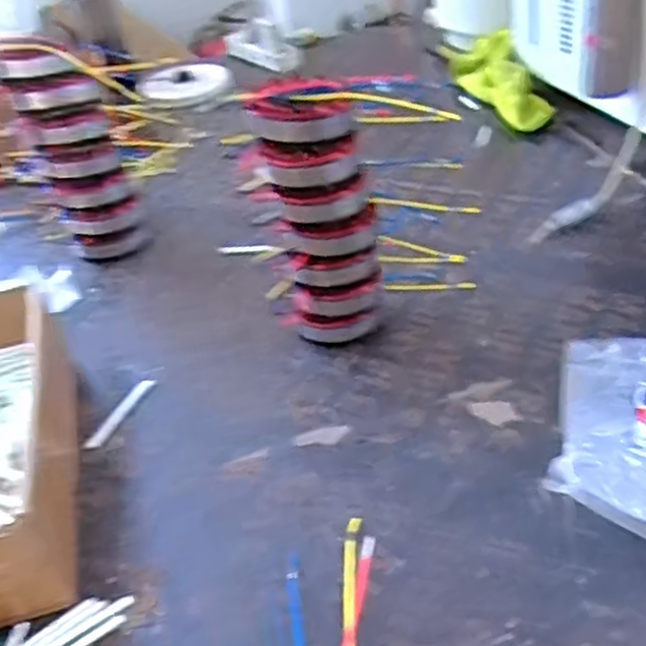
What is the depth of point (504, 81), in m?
1.063
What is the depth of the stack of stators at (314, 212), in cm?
63.4
